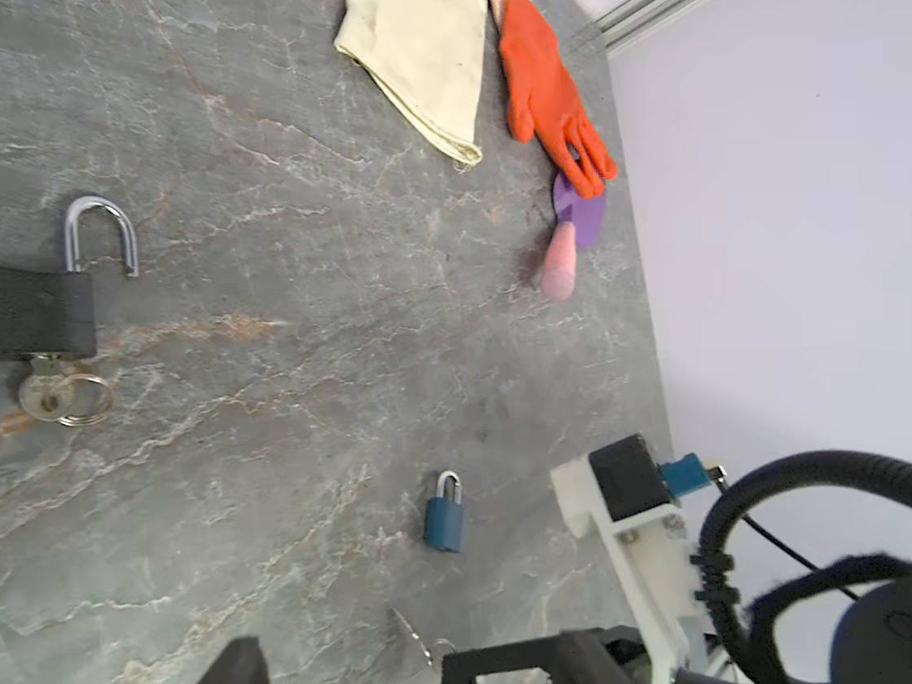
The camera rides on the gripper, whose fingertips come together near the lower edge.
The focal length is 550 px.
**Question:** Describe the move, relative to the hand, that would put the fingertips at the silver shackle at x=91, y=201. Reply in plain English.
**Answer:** 0.114 metres to the left, 0.045 metres up and 0.149 metres forward in the gripper frame.

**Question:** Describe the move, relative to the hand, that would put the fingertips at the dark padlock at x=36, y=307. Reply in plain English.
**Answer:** 0.119 metres to the left, 0.020 metres up and 0.110 metres forward in the gripper frame.

